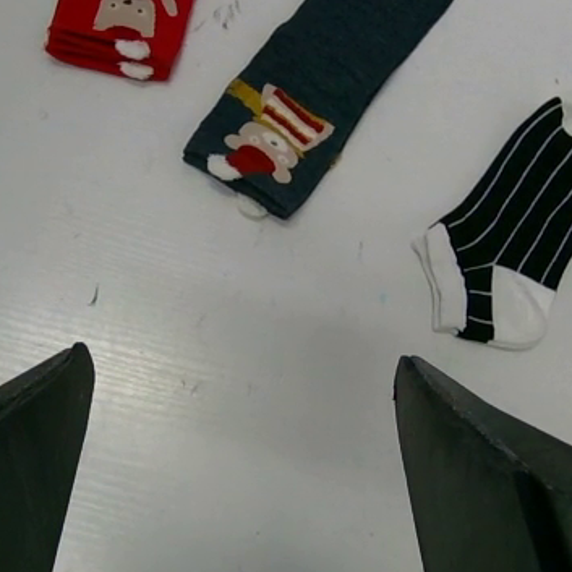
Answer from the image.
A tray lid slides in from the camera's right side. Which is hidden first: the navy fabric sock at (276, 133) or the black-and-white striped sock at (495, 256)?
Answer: the black-and-white striped sock
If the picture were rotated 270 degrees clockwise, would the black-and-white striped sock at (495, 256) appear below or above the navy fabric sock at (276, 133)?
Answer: above
